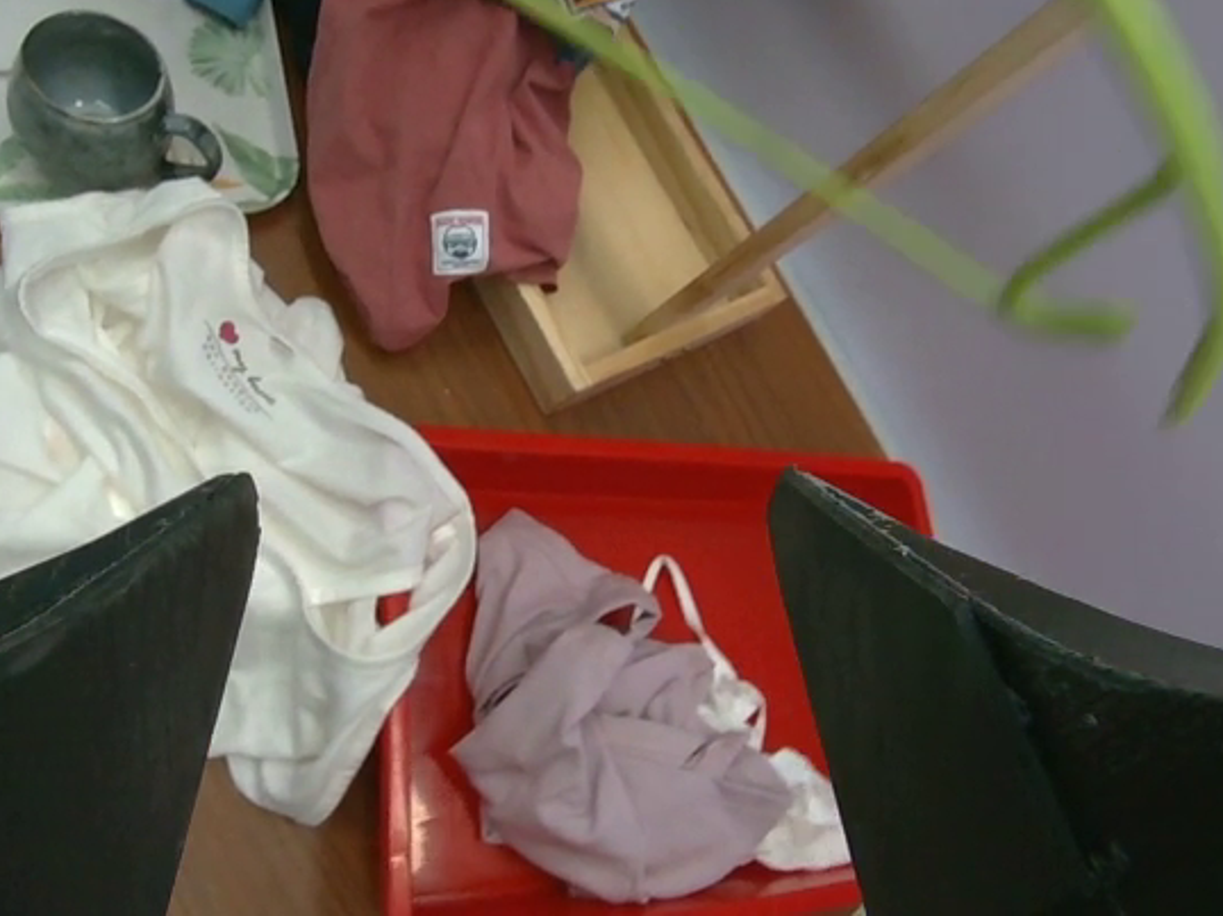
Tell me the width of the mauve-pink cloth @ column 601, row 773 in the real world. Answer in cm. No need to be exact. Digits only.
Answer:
16
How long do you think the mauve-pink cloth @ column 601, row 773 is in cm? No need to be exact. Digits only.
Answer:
22
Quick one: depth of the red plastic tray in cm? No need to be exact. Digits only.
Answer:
67
